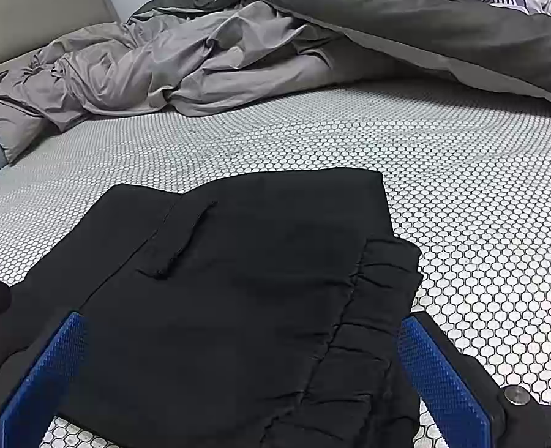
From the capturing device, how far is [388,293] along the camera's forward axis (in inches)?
8.91

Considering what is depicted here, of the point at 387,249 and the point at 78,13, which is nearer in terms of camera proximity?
the point at 387,249

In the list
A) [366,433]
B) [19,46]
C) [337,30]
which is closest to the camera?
[366,433]

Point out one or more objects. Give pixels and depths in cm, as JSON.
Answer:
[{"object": "gathered waistband", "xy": [349, 339], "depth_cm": 20.4}]

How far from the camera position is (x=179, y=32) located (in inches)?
33.52

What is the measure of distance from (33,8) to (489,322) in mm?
2018

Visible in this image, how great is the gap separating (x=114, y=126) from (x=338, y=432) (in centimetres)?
87.9

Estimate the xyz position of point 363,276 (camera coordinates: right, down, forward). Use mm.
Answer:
(58, 35, 241)

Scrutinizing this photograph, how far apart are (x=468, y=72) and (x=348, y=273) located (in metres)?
0.50

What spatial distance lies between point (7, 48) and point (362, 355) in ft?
5.90

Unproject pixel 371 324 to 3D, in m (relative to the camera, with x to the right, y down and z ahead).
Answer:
(0.057, 0.058, 0.211)

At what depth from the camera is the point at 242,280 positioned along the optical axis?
26.4 cm

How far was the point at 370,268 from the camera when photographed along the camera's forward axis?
0.24 metres

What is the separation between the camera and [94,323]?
256 mm

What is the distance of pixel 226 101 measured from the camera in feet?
2.59

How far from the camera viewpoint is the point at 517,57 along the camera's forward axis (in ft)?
1.51

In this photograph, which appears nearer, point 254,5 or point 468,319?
point 468,319

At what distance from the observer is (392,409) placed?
0.18 meters
